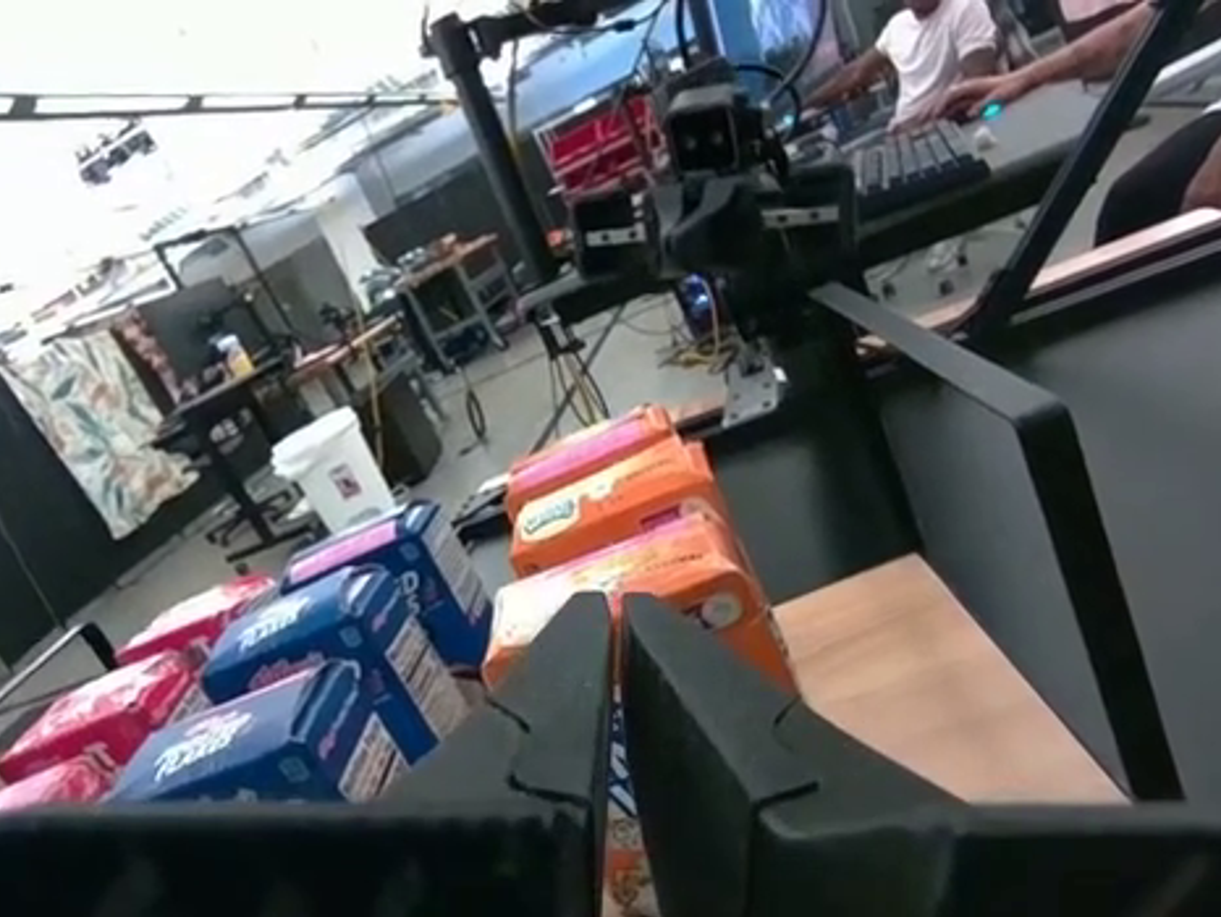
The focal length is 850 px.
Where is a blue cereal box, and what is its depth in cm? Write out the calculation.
Pixel: (347, 619)
Edge pixels: (240, 619), (452, 679)
Size in pixels = √((452 - 240)² + (679 - 619)²) = 220 px
Physical size ≈ 8.7 cm
Depth = focal length × physical size / size in pixels = 850 × 8.7 / 220 = 33.6 cm
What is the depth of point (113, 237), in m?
4.875
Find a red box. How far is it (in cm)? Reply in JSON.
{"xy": [189, 627], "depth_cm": 39.6}
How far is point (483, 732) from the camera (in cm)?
6.8
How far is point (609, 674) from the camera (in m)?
0.081
